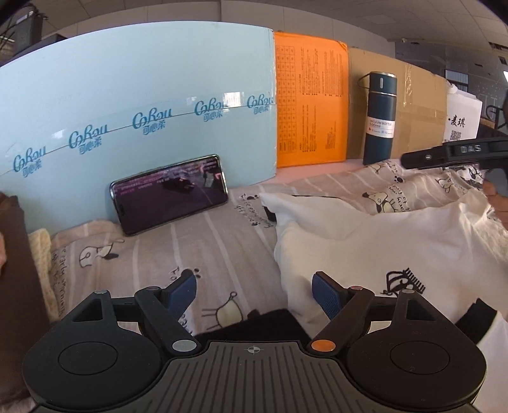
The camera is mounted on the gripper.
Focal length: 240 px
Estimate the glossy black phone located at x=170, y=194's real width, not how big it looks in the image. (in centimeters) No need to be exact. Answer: 7 cm.
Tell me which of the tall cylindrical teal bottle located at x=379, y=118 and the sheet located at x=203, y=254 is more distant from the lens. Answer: The tall cylindrical teal bottle.
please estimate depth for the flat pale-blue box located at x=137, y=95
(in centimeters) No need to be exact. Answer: 24 cm.
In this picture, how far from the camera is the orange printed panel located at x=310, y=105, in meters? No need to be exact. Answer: 0.43 m.
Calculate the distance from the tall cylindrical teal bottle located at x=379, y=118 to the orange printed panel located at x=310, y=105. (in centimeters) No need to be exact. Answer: 15 cm.
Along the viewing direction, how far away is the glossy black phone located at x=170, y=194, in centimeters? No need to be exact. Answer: 30 cm.
